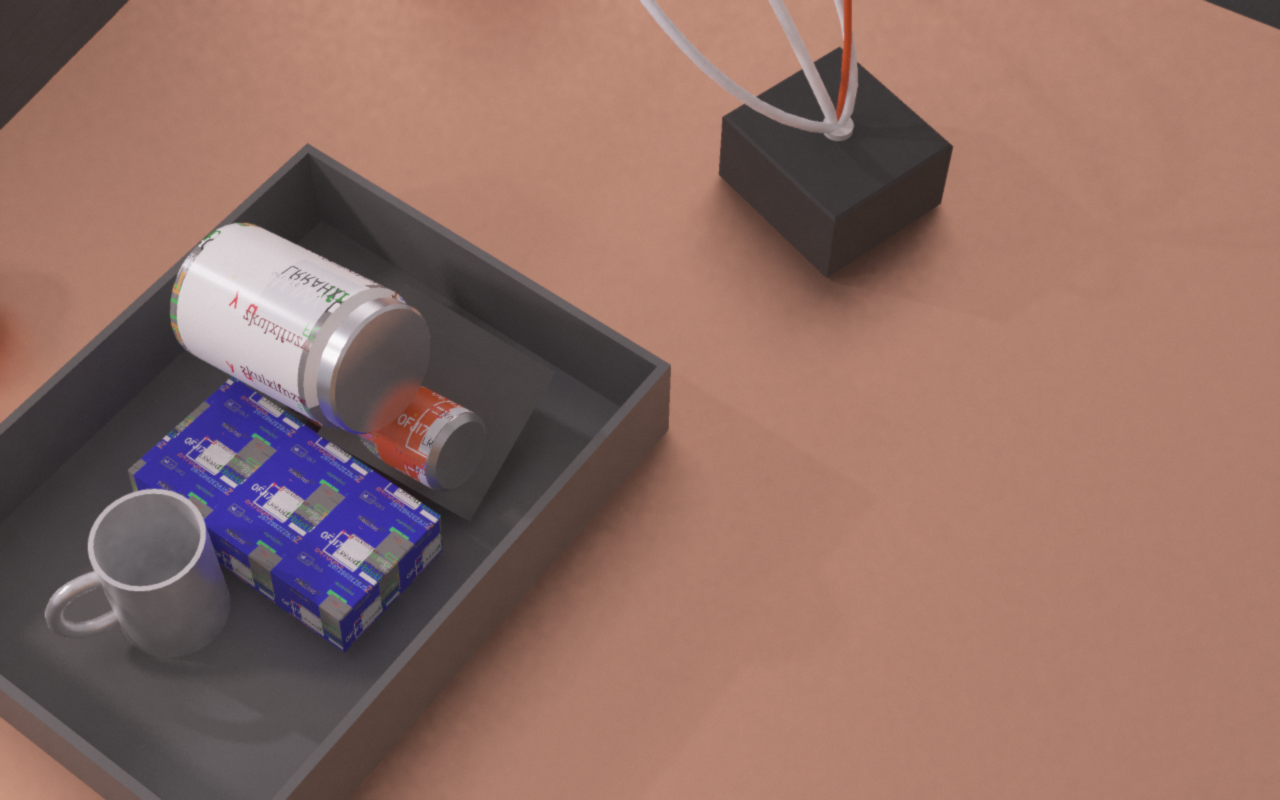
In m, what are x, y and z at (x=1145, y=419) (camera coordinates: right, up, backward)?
(0.331, -0.013, -1.289)

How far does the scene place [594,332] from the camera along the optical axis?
48.72 inches

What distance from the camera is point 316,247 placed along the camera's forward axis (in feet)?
4.453

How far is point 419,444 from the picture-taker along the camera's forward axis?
1.188 m

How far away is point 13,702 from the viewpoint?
1.099 m

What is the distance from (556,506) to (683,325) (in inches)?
8.02

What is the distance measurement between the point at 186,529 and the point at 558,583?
0.746 ft

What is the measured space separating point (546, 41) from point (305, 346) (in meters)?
0.429

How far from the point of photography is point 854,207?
1302 mm

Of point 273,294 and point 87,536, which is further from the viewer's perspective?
point 87,536

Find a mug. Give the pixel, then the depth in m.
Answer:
[148, 556], 1.203 m

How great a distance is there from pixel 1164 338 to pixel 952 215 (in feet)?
0.557

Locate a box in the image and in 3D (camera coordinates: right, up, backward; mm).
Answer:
(294,512), at (-209, -68, -1193)

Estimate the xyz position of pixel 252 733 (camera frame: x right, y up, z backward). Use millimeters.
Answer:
(-228, -196, -1159)

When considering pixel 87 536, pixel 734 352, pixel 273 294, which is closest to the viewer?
pixel 273 294

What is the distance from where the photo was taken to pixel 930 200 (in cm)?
136.9

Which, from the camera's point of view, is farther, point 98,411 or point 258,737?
point 98,411

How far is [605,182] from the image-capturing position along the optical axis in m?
1.395

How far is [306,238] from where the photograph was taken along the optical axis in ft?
4.467
